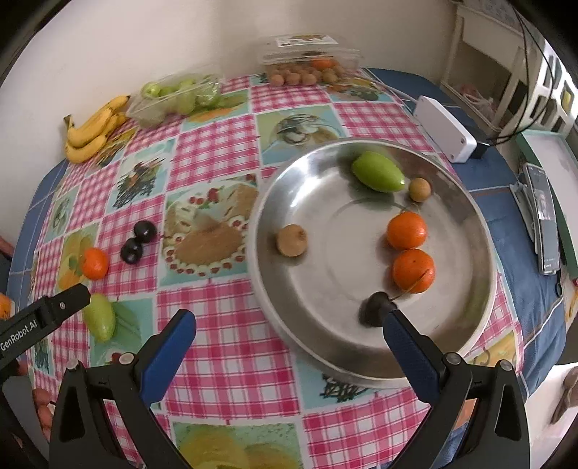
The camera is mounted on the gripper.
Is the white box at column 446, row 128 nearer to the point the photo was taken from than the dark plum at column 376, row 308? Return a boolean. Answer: False
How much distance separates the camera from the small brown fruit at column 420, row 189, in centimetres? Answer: Roughly 19.1 cm.
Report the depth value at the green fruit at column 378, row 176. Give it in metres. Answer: Roughly 0.192 m.
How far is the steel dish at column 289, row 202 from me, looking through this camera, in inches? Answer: Roughly 8.0 in.
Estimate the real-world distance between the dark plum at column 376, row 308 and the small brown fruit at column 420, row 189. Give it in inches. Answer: Roughly 5.2 in.
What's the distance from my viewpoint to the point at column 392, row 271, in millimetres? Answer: Roughly 179 mm.
